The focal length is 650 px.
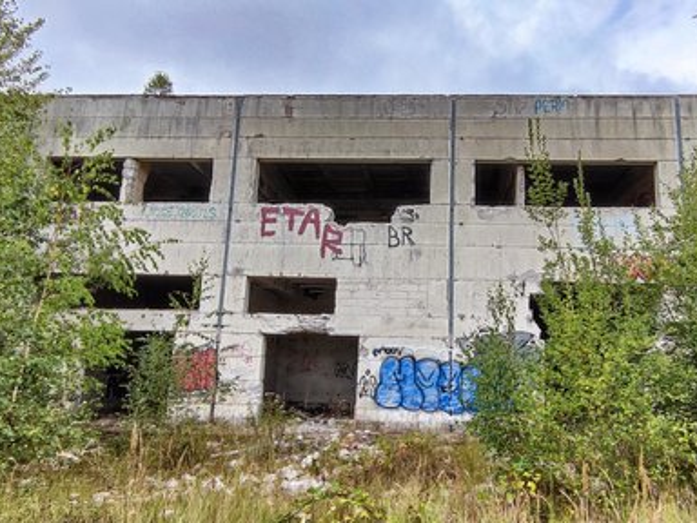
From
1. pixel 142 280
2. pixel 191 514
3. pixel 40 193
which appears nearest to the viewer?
pixel 191 514

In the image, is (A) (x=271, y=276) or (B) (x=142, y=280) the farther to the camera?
(B) (x=142, y=280)

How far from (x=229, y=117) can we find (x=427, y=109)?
4.70 metres

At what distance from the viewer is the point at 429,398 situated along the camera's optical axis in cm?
1378

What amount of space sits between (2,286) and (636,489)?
452 cm

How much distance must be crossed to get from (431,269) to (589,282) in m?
8.59

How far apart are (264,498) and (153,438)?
4.17 metres

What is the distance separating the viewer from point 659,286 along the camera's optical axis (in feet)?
20.2

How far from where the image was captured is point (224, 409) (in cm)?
1440

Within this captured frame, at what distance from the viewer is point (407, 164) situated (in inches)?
622

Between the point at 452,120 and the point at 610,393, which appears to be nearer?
the point at 610,393

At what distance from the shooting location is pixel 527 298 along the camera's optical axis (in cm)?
1378

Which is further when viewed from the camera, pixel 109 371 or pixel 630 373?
pixel 109 371

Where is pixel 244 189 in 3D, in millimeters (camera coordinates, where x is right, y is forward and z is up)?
(-2371, 15439, 1658)

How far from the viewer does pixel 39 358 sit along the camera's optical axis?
4810 mm

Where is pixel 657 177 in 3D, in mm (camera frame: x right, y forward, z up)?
(6908, 13928, 1889)

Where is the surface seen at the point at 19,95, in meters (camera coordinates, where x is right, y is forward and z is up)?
(-2.75, 5.83, 1.40)

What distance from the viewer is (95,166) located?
5.84 meters

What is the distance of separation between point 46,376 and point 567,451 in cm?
385

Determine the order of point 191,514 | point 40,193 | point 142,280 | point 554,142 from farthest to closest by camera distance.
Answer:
point 142,280
point 554,142
point 40,193
point 191,514

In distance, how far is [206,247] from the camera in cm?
1502

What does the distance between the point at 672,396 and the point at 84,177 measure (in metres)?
5.22

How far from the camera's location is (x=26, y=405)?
15.4 ft
